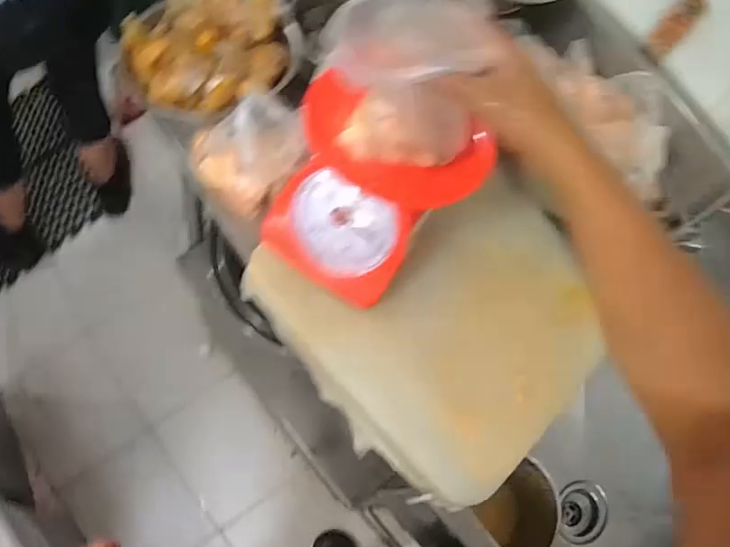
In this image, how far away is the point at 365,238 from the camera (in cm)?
53.4

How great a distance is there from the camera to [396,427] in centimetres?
53.3

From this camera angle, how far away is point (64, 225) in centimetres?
138.1

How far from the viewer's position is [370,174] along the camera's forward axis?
461 millimetres

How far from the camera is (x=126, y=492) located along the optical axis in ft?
3.826

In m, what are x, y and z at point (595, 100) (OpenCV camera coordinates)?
(0.277, -0.213, 0.612)

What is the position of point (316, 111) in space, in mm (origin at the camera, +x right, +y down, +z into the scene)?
(-41, -136, 454)

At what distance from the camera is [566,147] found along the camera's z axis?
0.351 m

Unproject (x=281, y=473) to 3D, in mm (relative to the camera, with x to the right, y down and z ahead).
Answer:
(-202, 475, 1259)

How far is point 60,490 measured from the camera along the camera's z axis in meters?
1.127

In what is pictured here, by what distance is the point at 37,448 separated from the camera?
3.755 ft

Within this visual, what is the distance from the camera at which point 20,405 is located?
1.157 m

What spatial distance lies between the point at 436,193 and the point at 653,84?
1.361 feet
